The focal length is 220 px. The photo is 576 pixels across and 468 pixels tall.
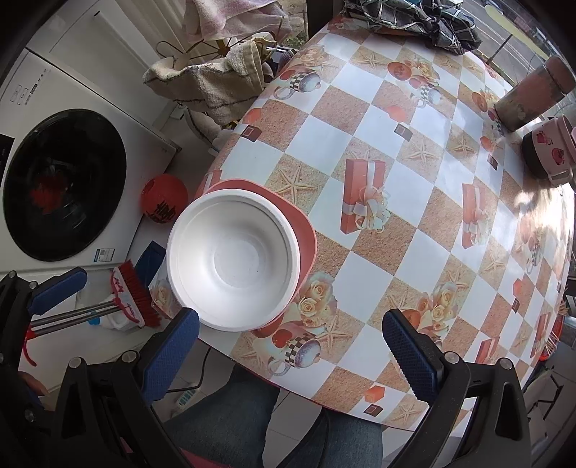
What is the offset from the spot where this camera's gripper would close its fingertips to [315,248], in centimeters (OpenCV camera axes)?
(2.4, -3.4, 8.4)

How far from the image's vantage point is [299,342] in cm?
25.2

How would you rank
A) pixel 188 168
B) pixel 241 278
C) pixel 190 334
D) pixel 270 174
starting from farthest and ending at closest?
pixel 188 168
pixel 270 174
pixel 241 278
pixel 190 334

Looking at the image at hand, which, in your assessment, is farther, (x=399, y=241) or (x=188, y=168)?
(x=188, y=168)

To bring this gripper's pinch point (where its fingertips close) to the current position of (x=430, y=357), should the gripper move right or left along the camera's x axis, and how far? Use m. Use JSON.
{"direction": "right", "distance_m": 0.054}

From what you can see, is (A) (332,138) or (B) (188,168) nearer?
(A) (332,138)

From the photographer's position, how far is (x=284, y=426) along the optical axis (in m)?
0.793

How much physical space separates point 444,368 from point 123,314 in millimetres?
964

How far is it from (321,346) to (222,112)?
1.545ft

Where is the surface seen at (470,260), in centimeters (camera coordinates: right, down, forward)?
(25.0, 2.0, 23.3)

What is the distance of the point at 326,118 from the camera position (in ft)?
0.830

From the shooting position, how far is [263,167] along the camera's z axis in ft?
0.839

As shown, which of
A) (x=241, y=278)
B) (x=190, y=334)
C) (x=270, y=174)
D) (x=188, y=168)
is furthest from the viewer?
(x=188, y=168)

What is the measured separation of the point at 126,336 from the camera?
2.364 feet

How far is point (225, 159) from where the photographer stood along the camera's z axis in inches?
10.26

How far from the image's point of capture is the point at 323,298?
0.825 ft

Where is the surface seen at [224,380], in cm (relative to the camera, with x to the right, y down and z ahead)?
(-28.9, 59.4, 82.2)

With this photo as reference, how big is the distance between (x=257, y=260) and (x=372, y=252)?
0.132 m

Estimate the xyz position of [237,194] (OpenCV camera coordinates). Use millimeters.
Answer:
(-47, -46, 195)

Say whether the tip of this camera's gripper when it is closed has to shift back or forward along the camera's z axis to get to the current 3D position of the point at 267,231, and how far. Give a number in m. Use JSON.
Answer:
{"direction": "forward", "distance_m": 0.084}

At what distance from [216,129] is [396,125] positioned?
1.907ft

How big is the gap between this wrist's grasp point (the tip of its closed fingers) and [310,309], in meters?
0.131

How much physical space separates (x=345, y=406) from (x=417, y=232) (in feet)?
0.829

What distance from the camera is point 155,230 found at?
2.748ft

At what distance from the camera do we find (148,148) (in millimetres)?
649

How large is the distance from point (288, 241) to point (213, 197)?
8.3 centimetres

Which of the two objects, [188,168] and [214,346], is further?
[188,168]
